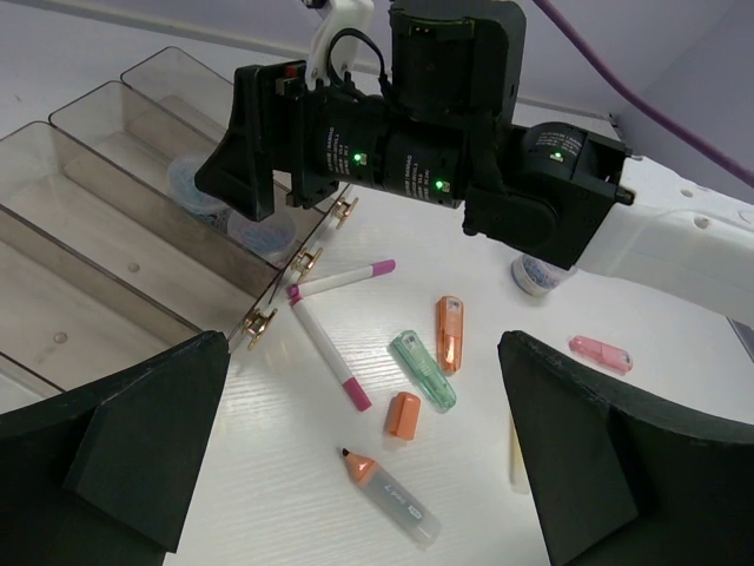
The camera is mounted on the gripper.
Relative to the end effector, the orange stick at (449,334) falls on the right.
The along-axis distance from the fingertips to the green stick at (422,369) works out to 5.4 in.
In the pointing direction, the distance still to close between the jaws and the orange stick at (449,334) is 7.2 in.
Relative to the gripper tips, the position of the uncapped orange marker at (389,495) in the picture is lower.
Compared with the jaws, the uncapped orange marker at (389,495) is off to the right.
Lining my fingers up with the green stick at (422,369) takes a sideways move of 1.8 in to the right.
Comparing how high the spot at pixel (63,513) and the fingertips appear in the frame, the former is lower.
